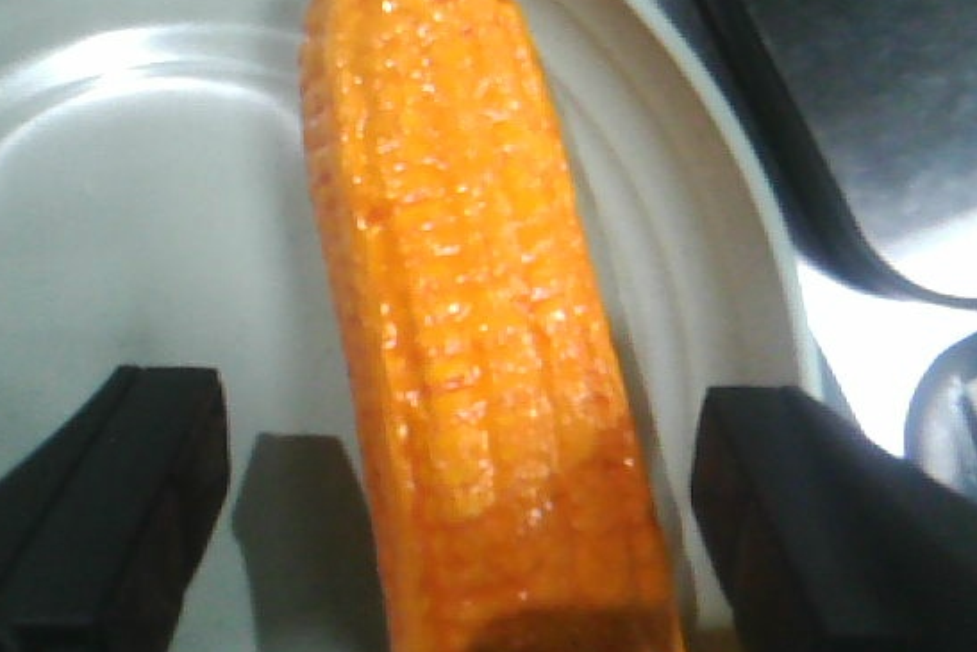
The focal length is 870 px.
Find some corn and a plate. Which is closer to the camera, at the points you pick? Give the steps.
Corn: at (526, 568), depth ≈ 11.0 cm
Plate: at (100, 202), depth ≈ 15.3 cm
Depths: 11.0 < 15.3
Closer to the camera: corn
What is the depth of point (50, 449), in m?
0.091
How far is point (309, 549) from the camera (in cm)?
14.7
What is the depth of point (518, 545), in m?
0.110
